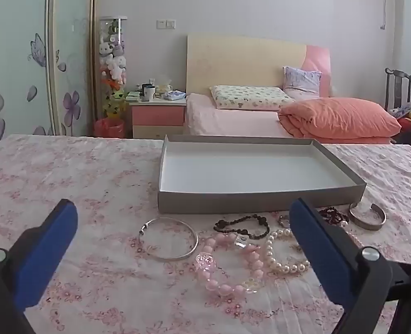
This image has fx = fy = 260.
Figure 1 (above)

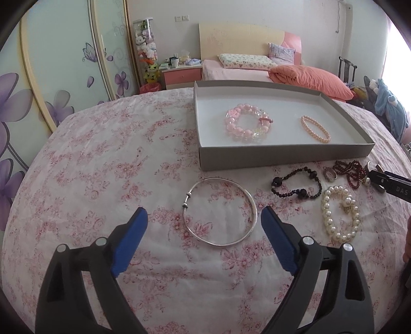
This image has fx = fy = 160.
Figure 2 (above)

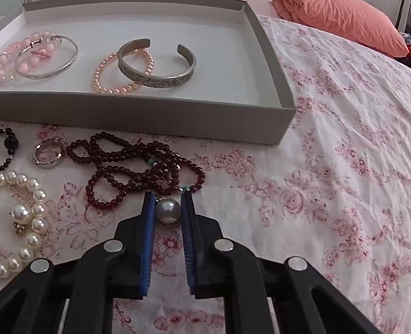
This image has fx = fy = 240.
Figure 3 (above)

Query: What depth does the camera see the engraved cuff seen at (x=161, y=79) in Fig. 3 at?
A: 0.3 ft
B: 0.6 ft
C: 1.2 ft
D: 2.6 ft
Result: B
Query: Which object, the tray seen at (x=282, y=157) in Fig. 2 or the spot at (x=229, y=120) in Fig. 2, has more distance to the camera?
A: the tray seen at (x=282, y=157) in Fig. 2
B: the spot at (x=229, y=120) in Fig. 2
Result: B
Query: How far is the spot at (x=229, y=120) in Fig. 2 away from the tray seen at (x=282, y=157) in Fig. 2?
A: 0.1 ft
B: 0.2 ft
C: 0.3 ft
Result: C
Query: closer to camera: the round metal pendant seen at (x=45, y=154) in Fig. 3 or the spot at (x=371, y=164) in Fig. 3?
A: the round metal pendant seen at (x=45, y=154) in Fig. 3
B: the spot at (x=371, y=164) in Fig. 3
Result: A
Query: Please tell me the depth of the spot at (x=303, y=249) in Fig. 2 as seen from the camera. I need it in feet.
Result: 0.2 ft
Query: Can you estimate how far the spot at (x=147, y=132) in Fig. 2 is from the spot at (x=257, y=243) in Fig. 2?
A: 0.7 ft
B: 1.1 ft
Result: A
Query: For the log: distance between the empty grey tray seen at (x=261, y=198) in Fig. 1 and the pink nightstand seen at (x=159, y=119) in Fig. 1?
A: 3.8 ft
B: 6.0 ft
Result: B
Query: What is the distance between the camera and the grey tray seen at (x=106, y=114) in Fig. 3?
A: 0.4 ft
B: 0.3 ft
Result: A
